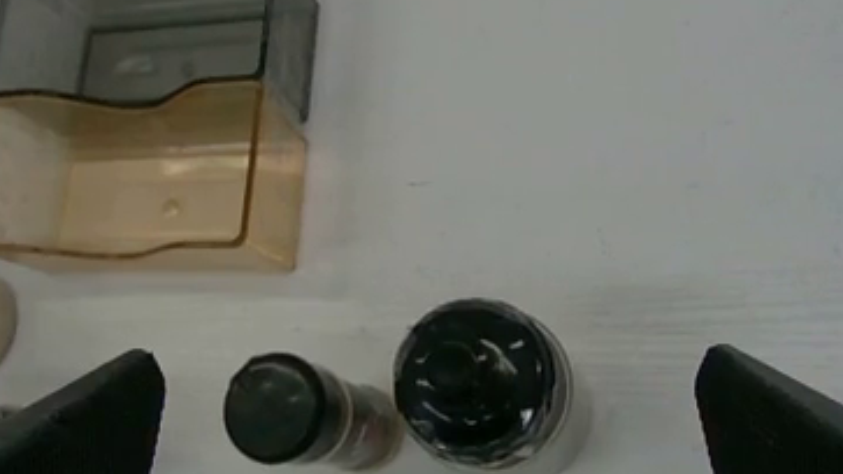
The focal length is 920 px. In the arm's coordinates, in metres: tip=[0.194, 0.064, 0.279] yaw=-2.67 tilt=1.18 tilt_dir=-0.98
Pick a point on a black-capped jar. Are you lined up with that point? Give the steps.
Black-capped jar: pixel (491, 396)
Spot straight below the gripper: (604, 450)
Error right in the image: about -0.025 m
Error up in the image: about 0.011 m
Image right, in the arm's axes = (cos(yaw), sin(yaw)) = (cos(-2.67), sin(-2.67)) = (-0.891, -0.454)
Image up, in the arm's axes = (-sin(yaw), cos(yaw)) = (0.454, -0.891)
Move = error right * image right + error up * image up = -0.025 * (-0.891, -0.454) + 0.011 * (0.454, -0.891) = (0.027, 0.002) m
Target = tip + move = (0.194, 0.064) + (0.027, 0.002) = (0.221, 0.066) m
Length of the move = sqrt(0.027^2 + 0.002^2) = 0.027 m
Lined up (within 0.02 m)? 0.027 >= 0.02, so no
